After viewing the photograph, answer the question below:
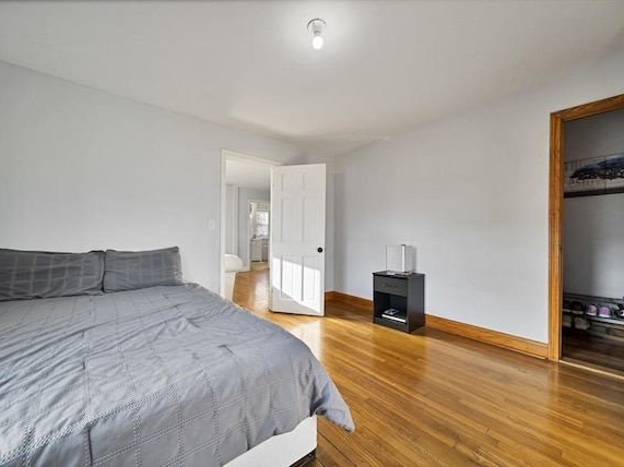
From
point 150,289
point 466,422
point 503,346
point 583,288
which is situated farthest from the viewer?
point 583,288

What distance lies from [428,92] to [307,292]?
267cm

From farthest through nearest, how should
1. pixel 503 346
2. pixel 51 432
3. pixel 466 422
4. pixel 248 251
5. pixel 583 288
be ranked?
pixel 248 251, pixel 583 288, pixel 503 346, pixel 466 422, pixel 51 432

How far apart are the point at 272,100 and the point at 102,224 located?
78.1 inches

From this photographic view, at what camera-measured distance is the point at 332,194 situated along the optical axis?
4.54 meters

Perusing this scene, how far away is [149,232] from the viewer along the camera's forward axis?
264 centimetres

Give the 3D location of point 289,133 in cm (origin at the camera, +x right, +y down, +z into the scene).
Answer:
(-32, -132, 354)

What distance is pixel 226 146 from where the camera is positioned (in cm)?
324

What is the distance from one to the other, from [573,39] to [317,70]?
1.76 meters

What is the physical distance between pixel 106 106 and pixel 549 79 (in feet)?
13.0

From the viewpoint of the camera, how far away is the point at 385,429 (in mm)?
1557

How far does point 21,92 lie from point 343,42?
2.52m

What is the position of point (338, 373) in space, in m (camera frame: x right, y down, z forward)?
(0.20, 1.11, 2.14)

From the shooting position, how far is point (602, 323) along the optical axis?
2977 mm

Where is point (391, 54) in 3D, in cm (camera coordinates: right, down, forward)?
(57, -132, 200)

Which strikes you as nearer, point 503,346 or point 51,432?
point 51,432

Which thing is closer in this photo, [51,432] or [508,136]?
[51,432]

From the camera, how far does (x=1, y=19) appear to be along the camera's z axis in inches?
61.9

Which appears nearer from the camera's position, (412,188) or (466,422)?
(466,422)

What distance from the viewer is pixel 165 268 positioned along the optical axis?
2.45 metres

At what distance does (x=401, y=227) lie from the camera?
3.61m

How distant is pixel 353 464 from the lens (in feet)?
4.32

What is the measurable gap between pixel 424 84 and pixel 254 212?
6583mm
